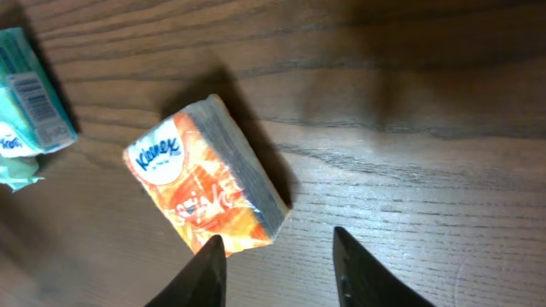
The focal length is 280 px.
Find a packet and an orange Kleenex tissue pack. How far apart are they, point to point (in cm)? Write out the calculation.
Packet: at (37, 130), depth ≈ 17.0 cm
Orange Kleenex tissue pack: at (192, 162), depth ≈ 12.1 cm
Gap across the image ≈ 11.2 cm
Depth gap = 17.0 − 12.1 = 4.9 cm
Total distance = √(gap across the image² + depth gap²) = √(11.2² + 4.9²) = 12.2 cm
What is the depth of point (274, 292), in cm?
18.3
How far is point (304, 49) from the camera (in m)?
0.111
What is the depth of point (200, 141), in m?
0.118
